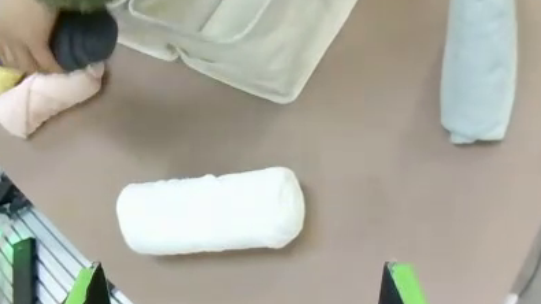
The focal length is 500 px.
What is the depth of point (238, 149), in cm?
63.5
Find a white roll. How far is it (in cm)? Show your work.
Location: (208, 210)
Edge pixels: (207, 174), (215, 252)
Span in the image = sqrt((215 - 207)**2 + (252 - 174)**2) = 78 px
Physical span ~ 8.6 cm
Distance = focal length * physical span / span in the image = 500 * 8.6 / 78 = 55.1 cm
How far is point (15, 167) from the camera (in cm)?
84.9
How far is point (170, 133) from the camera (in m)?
0.700
